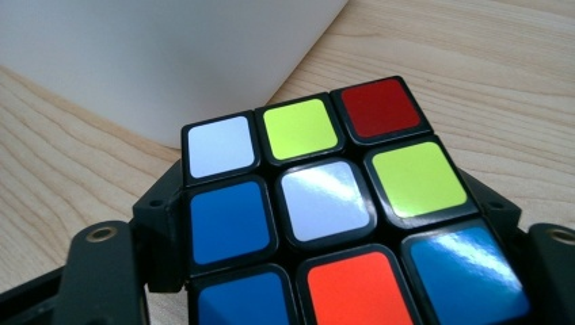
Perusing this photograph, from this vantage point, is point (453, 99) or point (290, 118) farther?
point (453, 99)

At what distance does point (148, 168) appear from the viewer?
13.6cm

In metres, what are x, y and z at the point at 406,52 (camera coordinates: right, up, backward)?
(0.065, 0.060, -0.159)

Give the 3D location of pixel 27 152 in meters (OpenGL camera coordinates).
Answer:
(-0.131, 0.005, -0.148)

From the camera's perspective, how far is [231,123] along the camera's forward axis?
0.261 ft

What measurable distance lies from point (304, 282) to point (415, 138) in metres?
0.043

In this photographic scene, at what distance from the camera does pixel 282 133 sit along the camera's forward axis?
0.076 meters

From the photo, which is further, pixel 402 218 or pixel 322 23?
pixel 322 23

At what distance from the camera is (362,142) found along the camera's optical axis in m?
0.072

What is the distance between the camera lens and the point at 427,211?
0.063 m

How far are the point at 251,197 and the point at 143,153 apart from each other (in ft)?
0.313

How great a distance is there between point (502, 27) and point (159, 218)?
0.196 metres

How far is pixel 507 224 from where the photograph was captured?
66 mm

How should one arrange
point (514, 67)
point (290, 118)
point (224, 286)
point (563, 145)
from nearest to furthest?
point (224, 286)
point (290, 118)
point (563, 145)
point (514, 67)

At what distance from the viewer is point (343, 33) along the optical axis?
171 mm

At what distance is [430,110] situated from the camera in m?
0.138

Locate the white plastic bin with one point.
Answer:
[134,54]

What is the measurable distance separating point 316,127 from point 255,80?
0.056 meters
